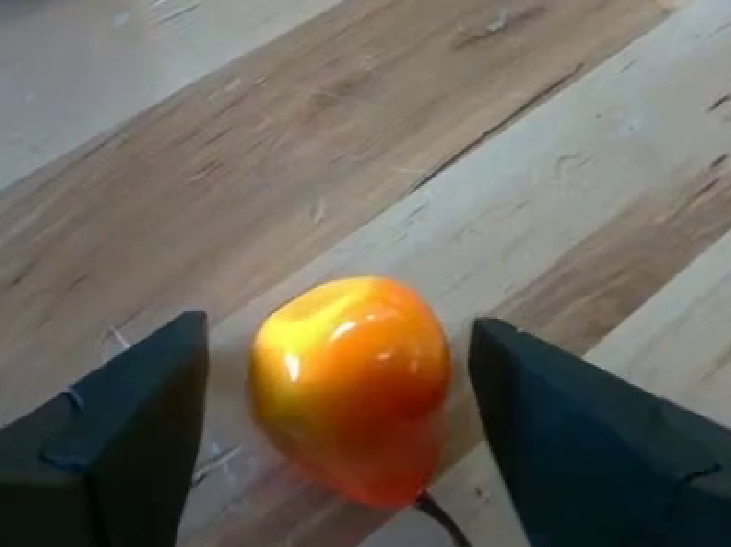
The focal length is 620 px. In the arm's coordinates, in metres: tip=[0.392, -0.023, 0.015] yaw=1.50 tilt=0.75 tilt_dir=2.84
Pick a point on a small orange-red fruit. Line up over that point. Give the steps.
Small orange-red fruit: at (353, 382)
Where the gripper would land: (335, 347)
Offset right in the image ≈ -0.002 m
Offset up in the image ≈ -0.008 m
Image right, in the arm's axes = (cos(yaw), sin(yaw)) = (cos(1.50), sin(1.50)) = (0.071, 0.997)
Image up, in the arm's axes = (-sin(yaw), cos(yaw)) = (-0.997, 0.071)
Move = offset right × image right + offset up × image up = -0.002 × (0.071, 0.997) + (-0.008) × (-0.997, 0.071) = (0.008, -0.003) m
New position = tip + move = (0.392, -0.023) + (0.008, -0.003) = (0.400, -0.026) m
Length of the move = √(0.008² + (-0.003)²) = 0.009 m
Lined up already (within 0.02 m)? 0.009 < 0.02, so yes
